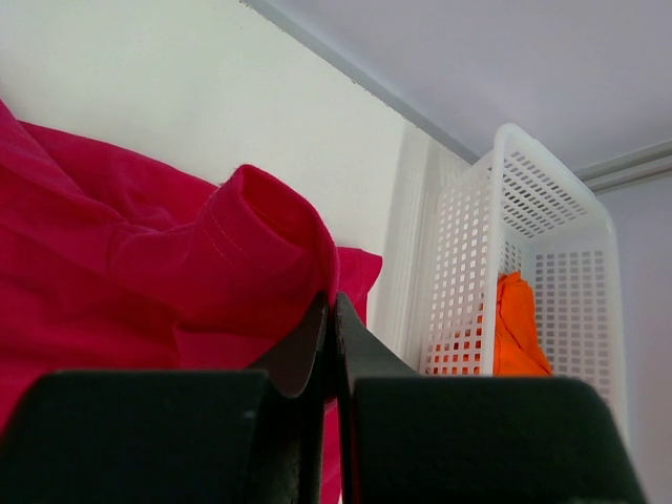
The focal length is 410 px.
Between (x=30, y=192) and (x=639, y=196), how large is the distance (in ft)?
2.038

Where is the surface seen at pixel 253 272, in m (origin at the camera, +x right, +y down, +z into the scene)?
(-0.030, 0.007, 0.148)

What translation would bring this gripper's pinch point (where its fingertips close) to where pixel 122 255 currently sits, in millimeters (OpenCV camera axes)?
(-117, -16, 78)

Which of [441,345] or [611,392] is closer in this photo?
[441,345]

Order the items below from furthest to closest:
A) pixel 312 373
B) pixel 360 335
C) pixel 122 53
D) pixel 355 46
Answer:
pixel 355 46
pixel 122 53
pixel 360 335
pixel 312 373

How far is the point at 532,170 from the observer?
443 mm

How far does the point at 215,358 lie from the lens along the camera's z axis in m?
0.159

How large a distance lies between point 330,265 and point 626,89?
450 mm

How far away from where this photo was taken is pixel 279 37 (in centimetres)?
38.7

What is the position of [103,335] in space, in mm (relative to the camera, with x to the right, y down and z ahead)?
(-142, 51, 247)

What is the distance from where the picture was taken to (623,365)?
0.457 meters

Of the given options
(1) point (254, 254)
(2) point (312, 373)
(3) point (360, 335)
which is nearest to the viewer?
(2) point (312, 373)

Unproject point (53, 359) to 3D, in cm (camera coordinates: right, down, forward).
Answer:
(-16.4, 6.2, 23.4)

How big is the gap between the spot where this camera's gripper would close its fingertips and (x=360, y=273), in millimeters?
219

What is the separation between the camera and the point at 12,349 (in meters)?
0.226

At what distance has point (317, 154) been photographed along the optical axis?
0.386 m

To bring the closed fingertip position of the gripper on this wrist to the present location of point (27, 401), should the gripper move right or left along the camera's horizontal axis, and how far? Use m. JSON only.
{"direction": "left", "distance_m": 0.022}

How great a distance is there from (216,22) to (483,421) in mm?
398

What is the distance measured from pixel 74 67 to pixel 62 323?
0.569ft

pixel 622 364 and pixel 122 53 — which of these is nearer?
pixel 122 53

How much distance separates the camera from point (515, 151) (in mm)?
419

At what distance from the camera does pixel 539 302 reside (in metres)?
0.535

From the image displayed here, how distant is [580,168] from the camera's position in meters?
0.555

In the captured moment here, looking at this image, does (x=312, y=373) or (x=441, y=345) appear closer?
(x=312, y=373)

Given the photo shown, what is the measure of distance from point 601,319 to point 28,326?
1.808 feet

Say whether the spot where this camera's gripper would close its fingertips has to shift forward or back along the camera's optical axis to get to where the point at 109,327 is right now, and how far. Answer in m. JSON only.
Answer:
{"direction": "forward", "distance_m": 0.101}

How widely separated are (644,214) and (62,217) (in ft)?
1.969
